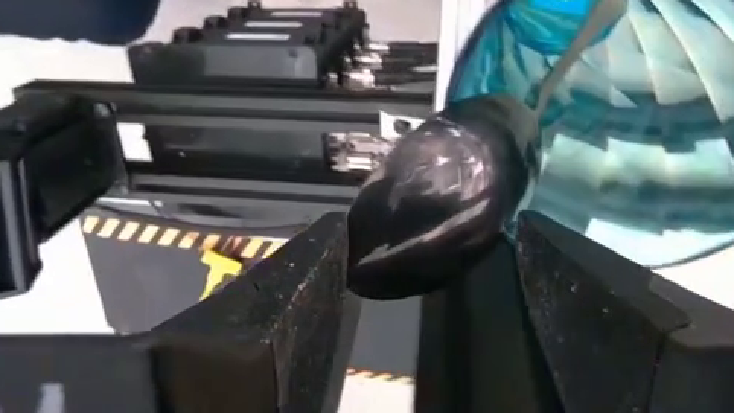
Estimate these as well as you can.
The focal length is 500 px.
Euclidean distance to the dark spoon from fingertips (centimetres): 1.1
